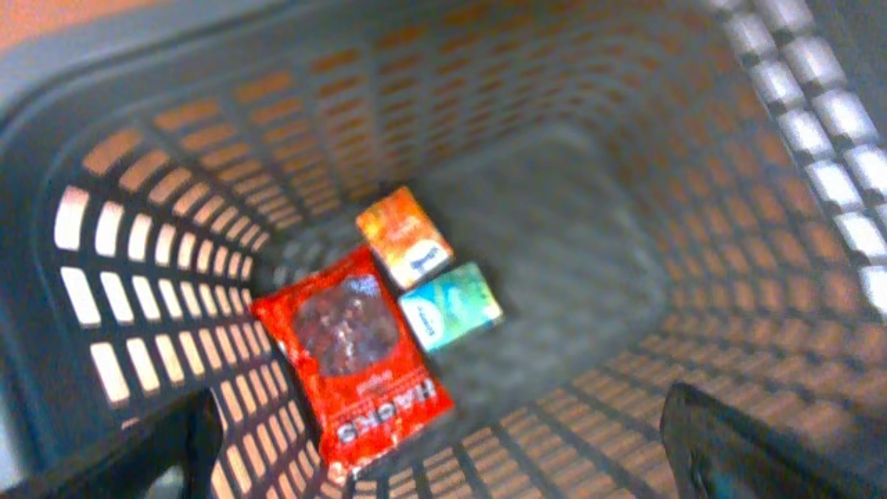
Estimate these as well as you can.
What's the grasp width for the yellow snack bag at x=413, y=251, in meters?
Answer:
0.053 meters.
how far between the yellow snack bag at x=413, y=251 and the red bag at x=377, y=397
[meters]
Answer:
0.125 meters.
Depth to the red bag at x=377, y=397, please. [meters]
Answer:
0.371 meters.
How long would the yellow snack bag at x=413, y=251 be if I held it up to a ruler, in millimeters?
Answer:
78 millimeters.
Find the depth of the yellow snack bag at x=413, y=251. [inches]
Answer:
15.4 inches.
